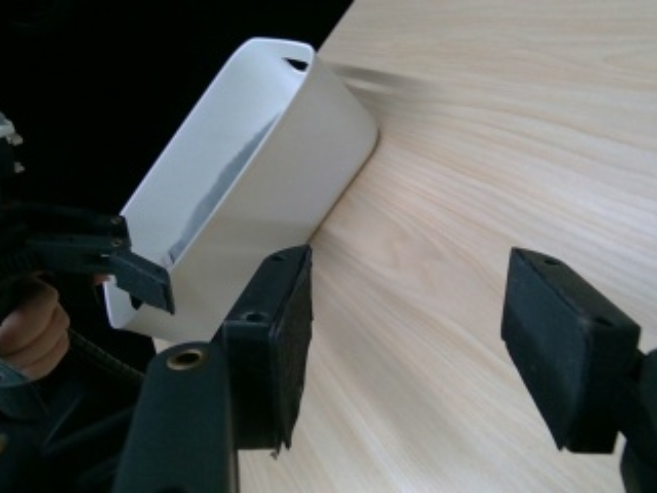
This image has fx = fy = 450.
At what distance from the camera does the spot at column 7, row 337 appear, in cm? Leave out the unit.
26.2

Which of these two is further from the camera: the spot at column 241, row 249, the spot at column 651, row 389?
spot at column 241, row 249

Estimate the camera's range to the spot at column 647, row 38. (in cm) Leave out the unit.
25.2

What's the range from the camera to the spot at column 380, row 31, in cm? Leave out the unit.
49.1

